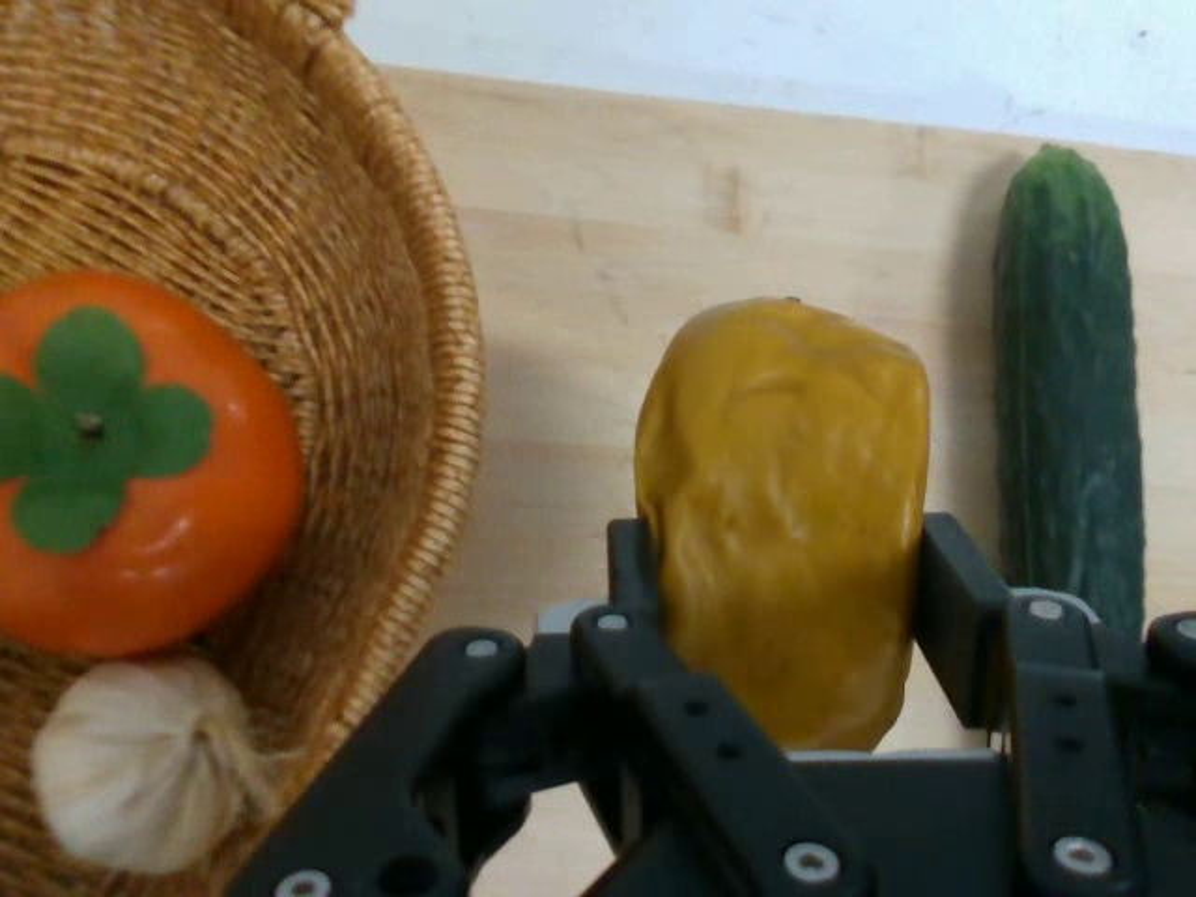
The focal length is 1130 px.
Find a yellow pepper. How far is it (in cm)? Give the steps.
Location: (782, 434)
Edge pixels: (649, 524), (920, 524)
Size in pixels = 920 - 649 = 271 px
Physical size: about 4.2 cm
Depth = focal length * physical size / size in pixels = 1130 * 4.2 / 271 = 17.5 cm
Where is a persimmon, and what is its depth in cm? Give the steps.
Location: (152, 453)
Edge pixels: (152, 283), (152, 649)
Size in pixels = 649 - 283 = 366 px
Physical size: about 8.9 cm
Depth = focal length * physical size / size in pixels = 1130 * 8.9 / 366 = 27.5 cm
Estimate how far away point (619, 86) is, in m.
0.39
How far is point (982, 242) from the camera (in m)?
0.39
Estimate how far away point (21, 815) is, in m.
0.30
